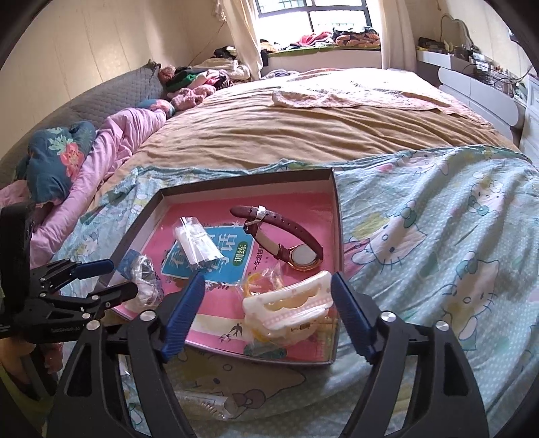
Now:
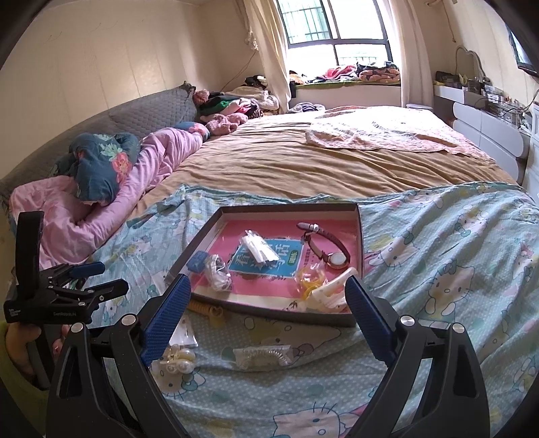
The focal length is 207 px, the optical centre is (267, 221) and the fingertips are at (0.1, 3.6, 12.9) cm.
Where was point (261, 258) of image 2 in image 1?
[195, 257]
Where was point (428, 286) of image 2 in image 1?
[444, 299]
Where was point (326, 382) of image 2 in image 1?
out of view
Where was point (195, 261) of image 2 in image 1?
[124, 264]
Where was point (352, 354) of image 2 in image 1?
[322, 408]
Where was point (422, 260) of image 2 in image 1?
[433, 253]
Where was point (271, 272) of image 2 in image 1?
[210, 277]
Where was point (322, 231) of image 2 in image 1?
[272, 217]
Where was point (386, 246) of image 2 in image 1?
[379, 232]
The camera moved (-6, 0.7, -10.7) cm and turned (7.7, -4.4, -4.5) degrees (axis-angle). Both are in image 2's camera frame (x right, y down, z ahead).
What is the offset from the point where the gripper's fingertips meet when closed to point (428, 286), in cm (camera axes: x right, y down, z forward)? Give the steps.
Same point in image 1: (444, 299)
Lens distortion: too large to triangulate
Depth by eye ≈ 20.4 cm
Right of the camera ≈ 21.5 cm
Down from the camera ≈ 8.7 cm
Offset = (right, down, depth) - fingertips = (21.5, 8.7, 20.4) - (0.1, 3.6, 12.9) = (21.4, 5.1, 7.5) cm
Would closing now pinch that exact spot? no
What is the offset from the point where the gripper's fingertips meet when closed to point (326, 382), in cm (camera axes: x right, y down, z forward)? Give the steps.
Same point in image 1: out of view, so can't triangulate
Depth by eye ≈ 16.9 cm
Right of the camera ≈ 6.4 cm
Down from the camera ≈ 17.7 cm
Offset = (right, down, depth) - fingertips = (6.4, 17.7, 16.9) - (0.1, 3.6, 12.9) = (6.3, 14.1, 4.0) cm
Would closing now pinch that exact spot? no
